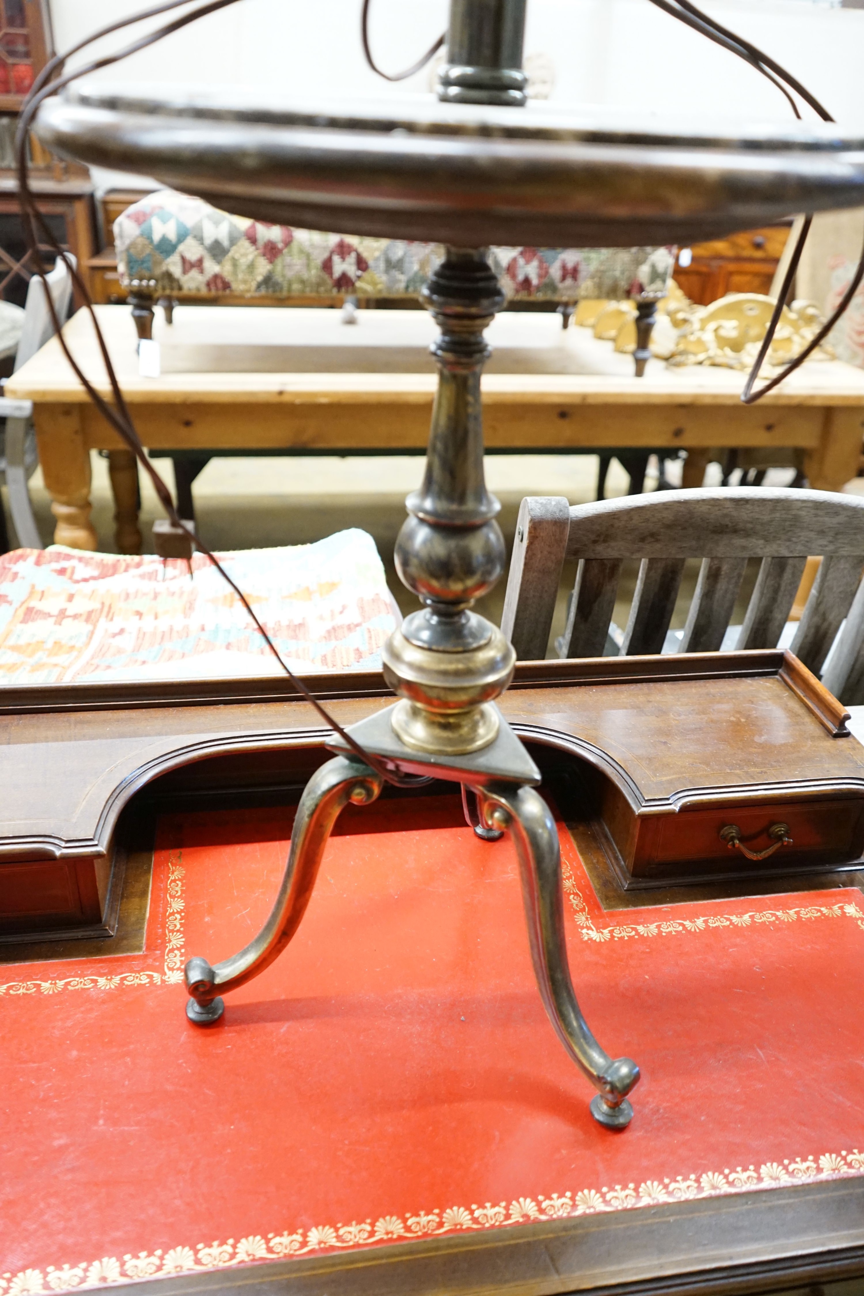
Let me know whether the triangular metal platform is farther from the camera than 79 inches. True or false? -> False.
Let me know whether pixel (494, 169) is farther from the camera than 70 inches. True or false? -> False.
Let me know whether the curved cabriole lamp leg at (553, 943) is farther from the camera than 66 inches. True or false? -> False.
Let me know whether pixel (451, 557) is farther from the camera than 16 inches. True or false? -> True.
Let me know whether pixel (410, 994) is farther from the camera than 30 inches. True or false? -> True.
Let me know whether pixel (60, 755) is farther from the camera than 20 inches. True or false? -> True.
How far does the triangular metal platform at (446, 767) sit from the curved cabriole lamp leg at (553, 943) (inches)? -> 5.9 inches.
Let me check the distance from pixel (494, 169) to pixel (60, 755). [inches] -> 22.2 inches.
